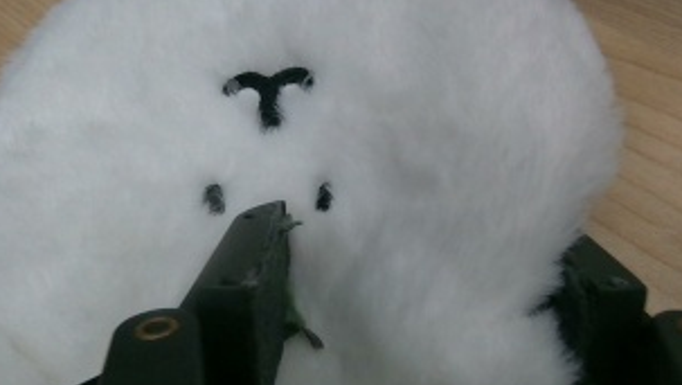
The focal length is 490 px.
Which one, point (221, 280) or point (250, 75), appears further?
point (250, 75)

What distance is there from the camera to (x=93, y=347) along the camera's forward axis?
0.308 feet

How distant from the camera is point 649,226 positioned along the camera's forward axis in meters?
0.108

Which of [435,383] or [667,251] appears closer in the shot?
[435,383]

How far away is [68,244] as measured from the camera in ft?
0.337

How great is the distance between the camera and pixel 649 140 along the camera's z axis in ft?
0.386

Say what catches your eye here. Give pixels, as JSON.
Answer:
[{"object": "plush", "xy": [331, 115]}]

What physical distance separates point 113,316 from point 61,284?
13 mm

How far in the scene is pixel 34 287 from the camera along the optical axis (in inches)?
3.92

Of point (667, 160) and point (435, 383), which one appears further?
point (667, 160)

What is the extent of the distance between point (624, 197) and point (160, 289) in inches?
4.15

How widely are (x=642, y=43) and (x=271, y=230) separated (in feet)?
0.371

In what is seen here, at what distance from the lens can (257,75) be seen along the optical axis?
0.125 metres

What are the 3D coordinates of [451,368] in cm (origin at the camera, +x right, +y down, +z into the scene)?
(1.8, 2.9, 7.8)

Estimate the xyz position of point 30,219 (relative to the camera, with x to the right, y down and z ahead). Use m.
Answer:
(-0.066, 0.006, 0.105)

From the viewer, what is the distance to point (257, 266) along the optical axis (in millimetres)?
76

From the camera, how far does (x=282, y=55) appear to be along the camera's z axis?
12.4cm
